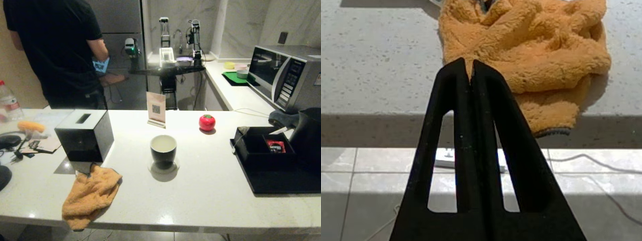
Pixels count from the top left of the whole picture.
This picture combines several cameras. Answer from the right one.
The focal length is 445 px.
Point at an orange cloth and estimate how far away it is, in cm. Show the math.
Pixel: (532, 43)
Endpoints: (440, 43), (608, 70)
Span in pixels = √((608 - 440)² + (70 - 43)²) = 170 px
Actual span ≈ 13.9 cm
Depth = focal length × actual span / span in pixels = 445 × 13.9 / 170 = 36.4 cm
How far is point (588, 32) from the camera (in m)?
0.39
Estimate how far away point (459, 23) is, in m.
0.41
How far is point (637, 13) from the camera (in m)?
0.44
